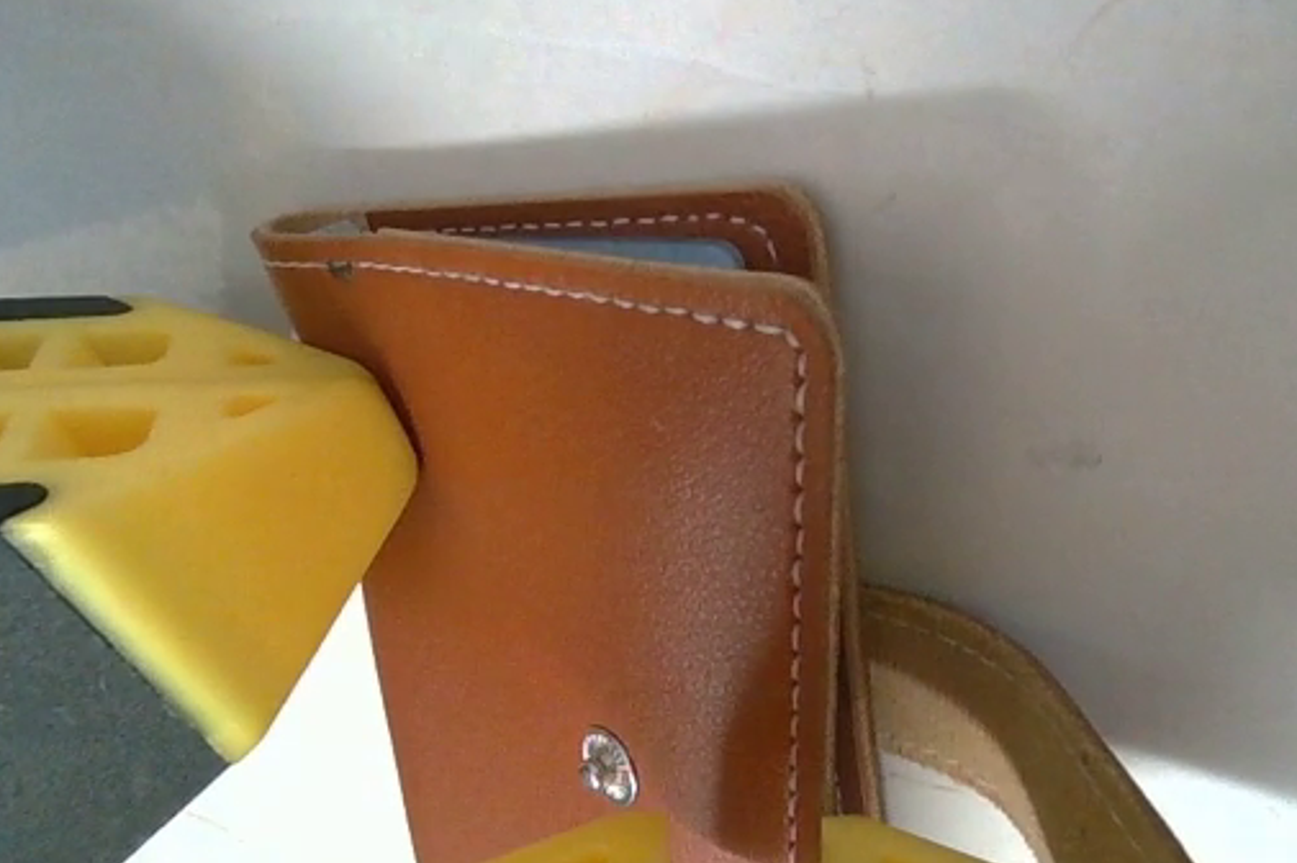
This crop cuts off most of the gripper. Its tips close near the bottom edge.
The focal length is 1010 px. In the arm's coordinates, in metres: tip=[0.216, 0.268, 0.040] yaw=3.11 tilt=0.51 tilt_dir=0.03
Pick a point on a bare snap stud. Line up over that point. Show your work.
Bare snap stud: pixel (607, 769)
Spot straight below the gripper: (763, 829)
Error right in the image: about -0.021 m
Error up in the image: about -0.006 m (as if seen from straight overhead; perspective puts the point's pixel above the landing spot)
Image right, in the arm's axes = (cos(yaw), sin(yaw)) = (cos(3.11), sin(3.11)) = (-1.000, 0.032)
Image up, in the arm's axes = (-sin(yaw), cos(yaw)) = (-0.032, -1.000)
Move = error right * image right + error up * image up = -0.021 * (-1.000, 0.032) + (-0.006) * (-0.032, -1.000) = (0.021, 0.005) m
Goal = tip + move = (0.216, 0.268) + (0.021, 0.005) = (0.237, 0.273) m
Length of the move = sqrt(0.021^2 + 0.005^2) = 0.022 m
Lined up already (within 0.02 m)? 0.022 >= 0.02, so no
